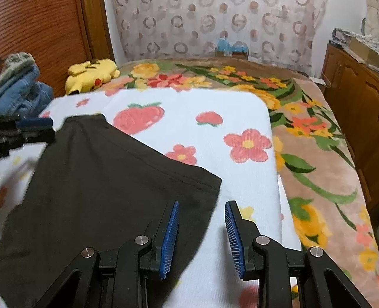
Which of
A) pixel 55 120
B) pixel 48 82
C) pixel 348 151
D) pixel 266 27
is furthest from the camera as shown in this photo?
pixel 266 27

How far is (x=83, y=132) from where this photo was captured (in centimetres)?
21.3

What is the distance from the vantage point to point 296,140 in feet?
1.90

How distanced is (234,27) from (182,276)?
1951 millimetres

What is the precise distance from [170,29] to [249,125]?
192.5 cm

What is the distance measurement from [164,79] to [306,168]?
885 mm

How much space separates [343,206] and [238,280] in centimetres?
46.9

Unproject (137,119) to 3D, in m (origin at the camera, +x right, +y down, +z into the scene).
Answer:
(-0.077, -0.051, 0.267)

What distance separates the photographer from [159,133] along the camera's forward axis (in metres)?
0.24

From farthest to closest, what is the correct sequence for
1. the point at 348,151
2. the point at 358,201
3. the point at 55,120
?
the point at 348,151 → the point at 358,201 → the point at 55,120

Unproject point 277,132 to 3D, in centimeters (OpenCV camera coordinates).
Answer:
(31.7, -8.2, 62.0)

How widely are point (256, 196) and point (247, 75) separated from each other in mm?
1029

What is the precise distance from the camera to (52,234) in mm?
128

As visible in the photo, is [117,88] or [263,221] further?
[117,88]

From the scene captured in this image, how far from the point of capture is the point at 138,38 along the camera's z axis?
1785 mm

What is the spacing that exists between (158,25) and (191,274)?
2.14 m

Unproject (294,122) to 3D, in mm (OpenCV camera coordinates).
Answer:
(417, -131, 658)

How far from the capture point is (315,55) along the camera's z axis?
4.445 feet

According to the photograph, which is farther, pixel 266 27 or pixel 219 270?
pixel 266 27

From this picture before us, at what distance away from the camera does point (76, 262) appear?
0.06 meters

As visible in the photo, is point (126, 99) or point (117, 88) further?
point (117, 88)

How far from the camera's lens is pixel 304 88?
2.986 ft

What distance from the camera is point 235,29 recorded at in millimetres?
1491
